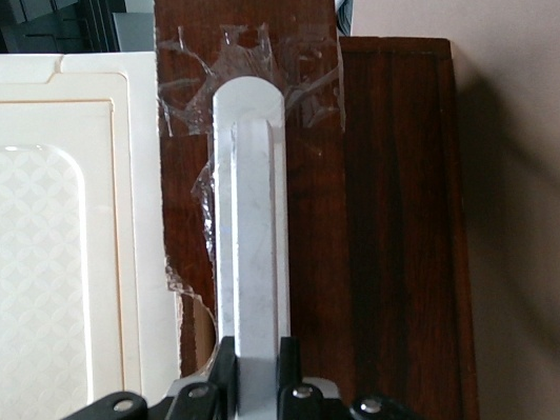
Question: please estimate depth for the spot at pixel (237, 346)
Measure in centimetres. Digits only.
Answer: 14.2

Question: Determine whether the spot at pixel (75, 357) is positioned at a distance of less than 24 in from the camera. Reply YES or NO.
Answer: YES

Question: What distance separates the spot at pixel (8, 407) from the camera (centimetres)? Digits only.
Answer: 28.5

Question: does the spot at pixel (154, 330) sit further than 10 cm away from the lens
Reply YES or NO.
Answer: YES

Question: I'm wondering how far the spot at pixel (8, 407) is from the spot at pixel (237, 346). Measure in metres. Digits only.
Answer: 0.242

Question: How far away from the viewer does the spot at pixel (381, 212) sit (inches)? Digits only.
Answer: 11.7

